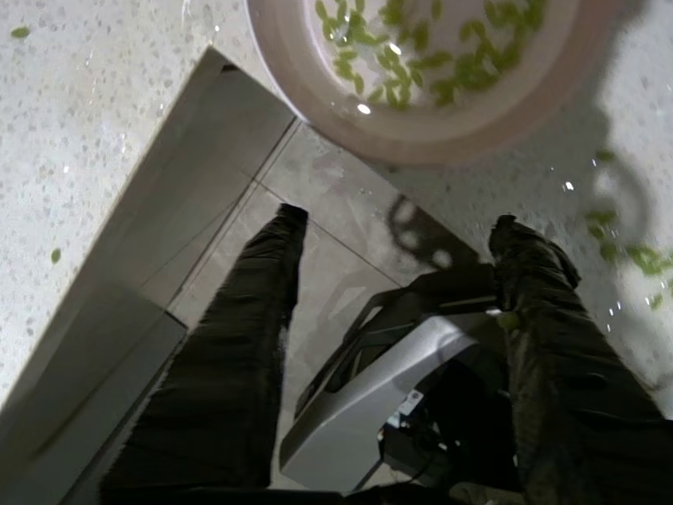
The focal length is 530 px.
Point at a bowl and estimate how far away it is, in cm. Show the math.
Position in the image: (424, 69)
Endpoints: (268, 73), (584, 73)
Size in the image = 584 - 268 = 316 px
Real size ≈ 14.2 cm
Distance from the camera = focal length · real size / size in the image = 530 · 14.2 / 316 = 23.8 cm
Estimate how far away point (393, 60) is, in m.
0.238
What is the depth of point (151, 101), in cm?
26.0
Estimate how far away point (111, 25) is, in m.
0.250
